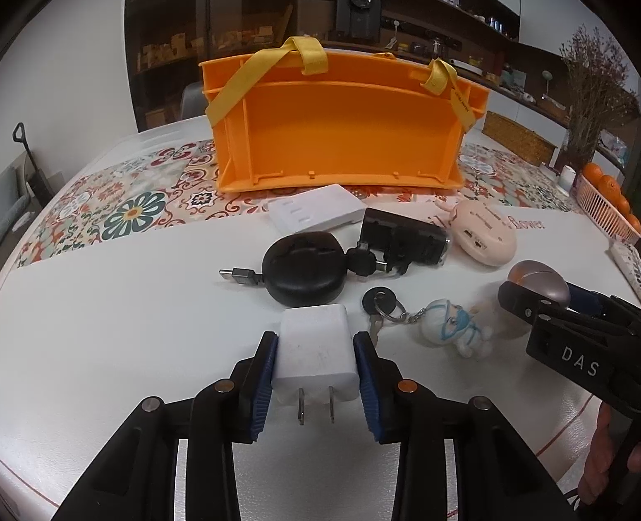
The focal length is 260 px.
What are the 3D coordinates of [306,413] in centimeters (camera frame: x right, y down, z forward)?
(-0.7, 7.8, 11.3)

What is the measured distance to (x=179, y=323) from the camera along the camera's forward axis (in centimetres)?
14.6

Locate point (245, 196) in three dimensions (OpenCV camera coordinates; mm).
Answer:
(-80, -69, 258)

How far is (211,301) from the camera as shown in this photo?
0.526 ft

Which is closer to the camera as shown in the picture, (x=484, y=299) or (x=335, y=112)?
(x=484, y=299)

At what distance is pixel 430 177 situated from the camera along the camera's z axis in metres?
0.28

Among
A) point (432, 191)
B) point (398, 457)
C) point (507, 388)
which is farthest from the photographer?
point (432, 191)

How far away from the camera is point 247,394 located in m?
0.07

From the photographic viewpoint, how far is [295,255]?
6.32 inches

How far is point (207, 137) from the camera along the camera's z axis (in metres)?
0.43

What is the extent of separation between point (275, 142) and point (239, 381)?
0.704 feet

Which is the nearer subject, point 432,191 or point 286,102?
point 286,102

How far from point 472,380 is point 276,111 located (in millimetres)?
259

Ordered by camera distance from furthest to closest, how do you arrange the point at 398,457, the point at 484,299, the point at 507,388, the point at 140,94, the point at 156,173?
the point at 140,94, the point at 156,173, the point at 484,299, the point at 507,388, the point at 398,457

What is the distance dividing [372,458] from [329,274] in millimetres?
107

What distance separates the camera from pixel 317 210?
212mm

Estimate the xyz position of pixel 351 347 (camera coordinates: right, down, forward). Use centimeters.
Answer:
(1.3, 3.7, 10.3)

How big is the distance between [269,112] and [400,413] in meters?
0.23

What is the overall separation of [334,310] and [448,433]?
0.259 feet

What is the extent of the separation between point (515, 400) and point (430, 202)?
0.22m

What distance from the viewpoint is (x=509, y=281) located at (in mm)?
141

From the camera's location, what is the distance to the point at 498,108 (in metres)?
1.17

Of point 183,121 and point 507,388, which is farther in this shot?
point 183,121
